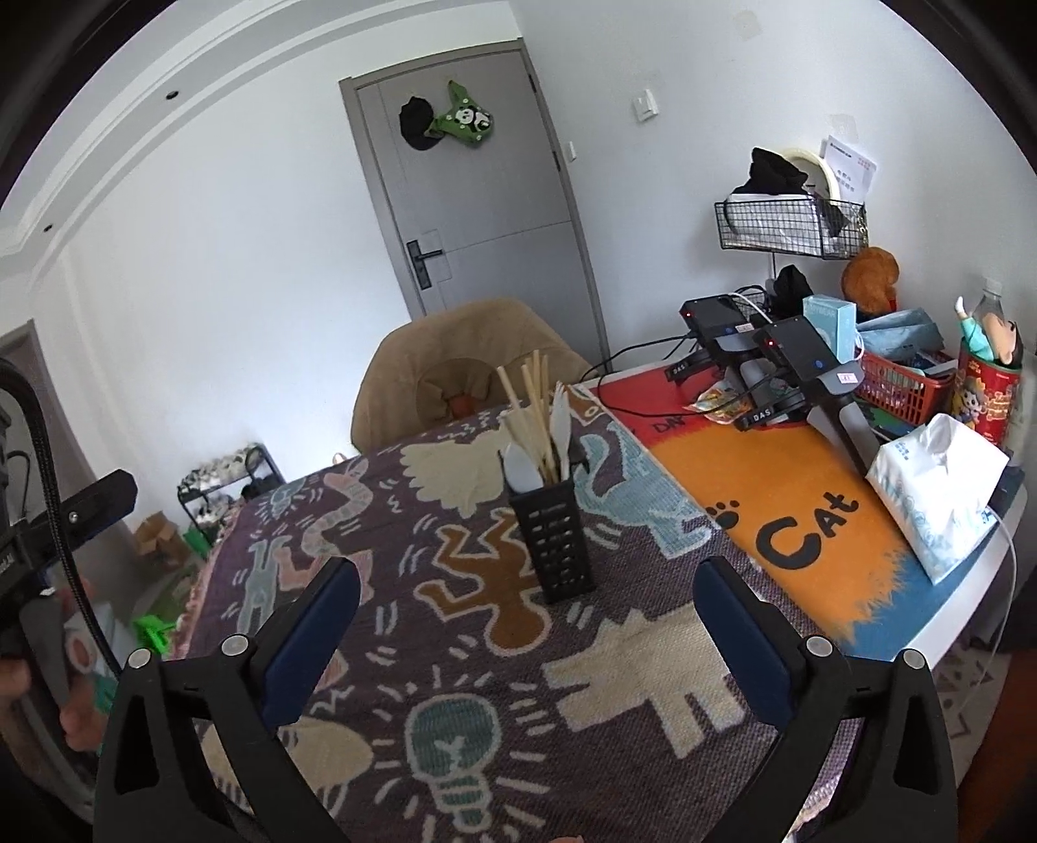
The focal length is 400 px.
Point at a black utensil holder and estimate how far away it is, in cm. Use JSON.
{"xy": [549, 513], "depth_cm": 27.9}
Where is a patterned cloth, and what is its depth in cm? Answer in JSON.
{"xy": [470, 709], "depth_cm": 25.3}
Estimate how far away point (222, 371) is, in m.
1.581
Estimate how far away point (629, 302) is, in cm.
150.1
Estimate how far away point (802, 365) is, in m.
0.348
